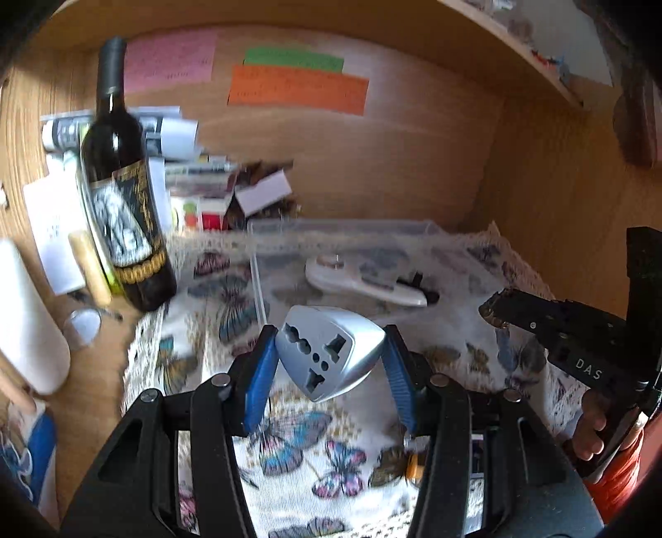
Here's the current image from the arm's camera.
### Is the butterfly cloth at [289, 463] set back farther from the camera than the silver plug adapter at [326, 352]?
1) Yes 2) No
1) Yes

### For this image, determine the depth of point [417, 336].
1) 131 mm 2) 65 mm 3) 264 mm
3) 264 mm

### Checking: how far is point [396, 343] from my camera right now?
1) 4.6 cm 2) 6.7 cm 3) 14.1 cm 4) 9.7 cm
4) 9.7 cm

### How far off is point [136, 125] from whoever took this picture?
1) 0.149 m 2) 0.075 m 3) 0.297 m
1) 0.149 m

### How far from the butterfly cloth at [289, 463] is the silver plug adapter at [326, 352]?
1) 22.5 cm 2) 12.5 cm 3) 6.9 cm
2) 12.5 cm

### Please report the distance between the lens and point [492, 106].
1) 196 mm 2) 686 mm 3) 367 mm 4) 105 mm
3) 367 mm

